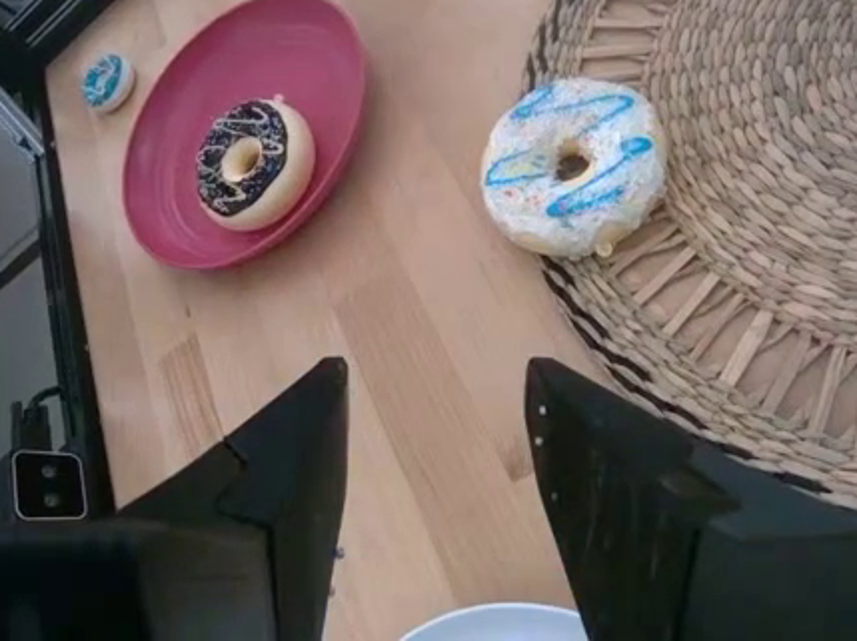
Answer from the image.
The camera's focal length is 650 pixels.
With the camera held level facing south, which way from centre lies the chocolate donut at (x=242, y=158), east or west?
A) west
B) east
B)
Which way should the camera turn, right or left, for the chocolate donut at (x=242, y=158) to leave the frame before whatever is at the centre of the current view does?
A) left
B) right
B)
